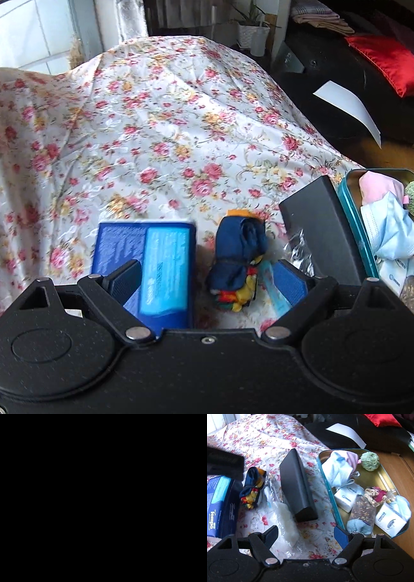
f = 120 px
Query: Tell me how far it is between the spot at (296, 436) and the green pompom at pixel (370, 461).
[a] 28.6 cm [b] 44.8 cm
Result: a
Query: Is the green pompom at pixel (370, 461) further back in the scene than the spot at (365, 539)?
[a] Yes [b] No
Result: a
Query: How far off is the spot at (337, 498) from whoever took this picture?
[a] 5.4 cm [b] 25.4 cm [c] 11.8 cm [d] 55.0 cm
Result: b
